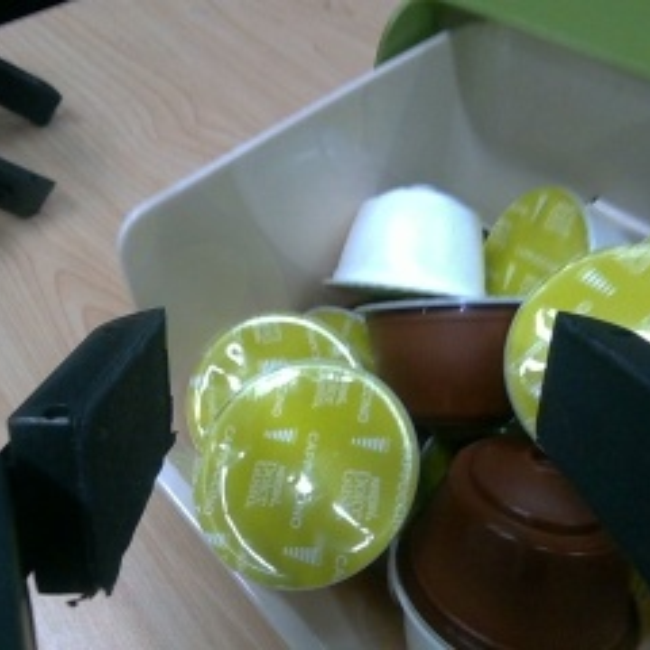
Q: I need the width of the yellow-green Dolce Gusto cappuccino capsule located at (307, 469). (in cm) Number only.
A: 5.2
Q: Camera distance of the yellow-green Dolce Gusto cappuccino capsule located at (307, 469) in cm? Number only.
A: 13.2
